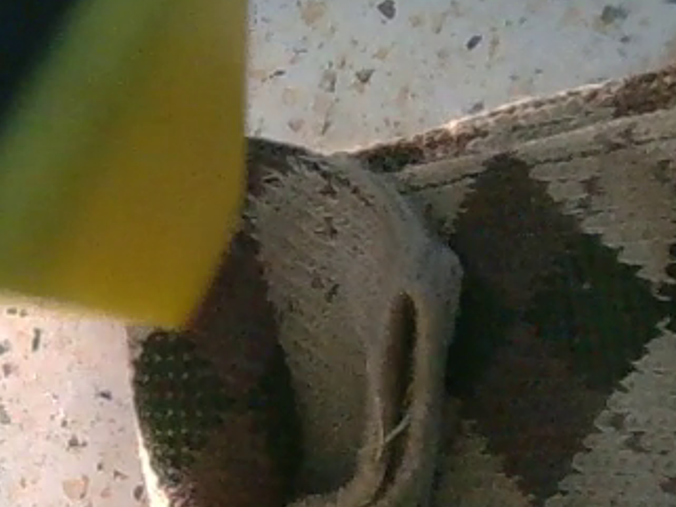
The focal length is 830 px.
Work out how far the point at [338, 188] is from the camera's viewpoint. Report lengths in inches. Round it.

Approximately 4 inches.

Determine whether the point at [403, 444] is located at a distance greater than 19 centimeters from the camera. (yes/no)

No.

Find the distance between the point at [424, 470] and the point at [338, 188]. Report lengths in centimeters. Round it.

Approximately 3 centimeters.

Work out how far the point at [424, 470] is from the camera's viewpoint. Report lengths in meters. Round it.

Approximately 0.09 meters.

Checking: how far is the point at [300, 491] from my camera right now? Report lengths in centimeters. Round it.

Approximately 9 centimeters.

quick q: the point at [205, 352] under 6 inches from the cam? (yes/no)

Yes.

